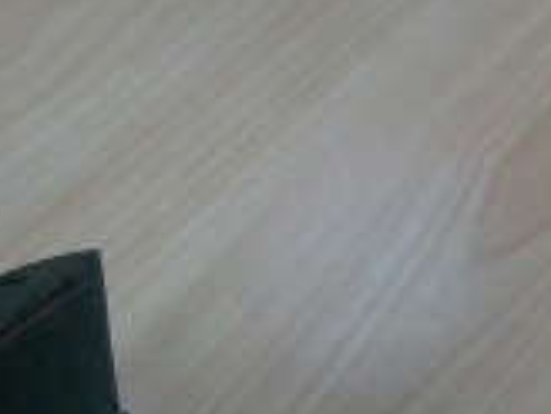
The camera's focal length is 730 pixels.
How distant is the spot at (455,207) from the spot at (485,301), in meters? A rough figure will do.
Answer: around 0.02 meters
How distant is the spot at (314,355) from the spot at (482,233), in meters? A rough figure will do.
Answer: around 0.04 meters
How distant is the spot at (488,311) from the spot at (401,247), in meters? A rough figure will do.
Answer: around 0.02 meters
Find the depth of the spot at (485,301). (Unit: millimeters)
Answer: around 134 millimeters
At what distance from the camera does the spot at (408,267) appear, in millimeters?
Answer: around 142 millimeters
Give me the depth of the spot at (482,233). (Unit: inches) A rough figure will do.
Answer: around 6 inches
